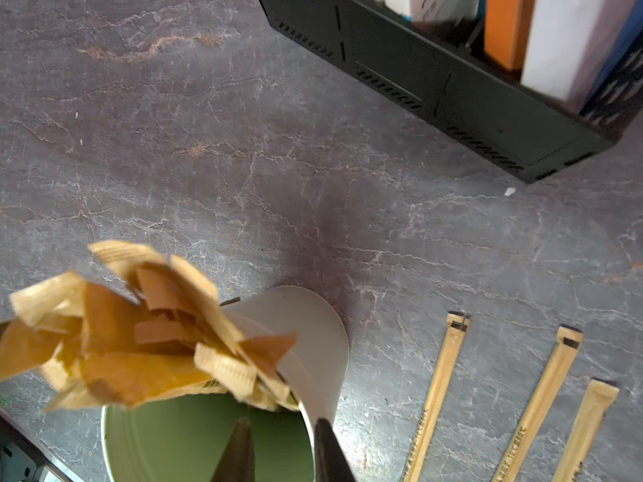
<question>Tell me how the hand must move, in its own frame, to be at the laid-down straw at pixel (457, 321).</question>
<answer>0.133 meters to the right, 0.064 meters down and 0.143 meters forward</answer>
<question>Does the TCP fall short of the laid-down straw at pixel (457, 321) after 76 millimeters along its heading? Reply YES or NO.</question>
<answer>YES</answer>
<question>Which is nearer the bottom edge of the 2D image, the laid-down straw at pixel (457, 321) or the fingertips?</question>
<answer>the fingertips</answer>
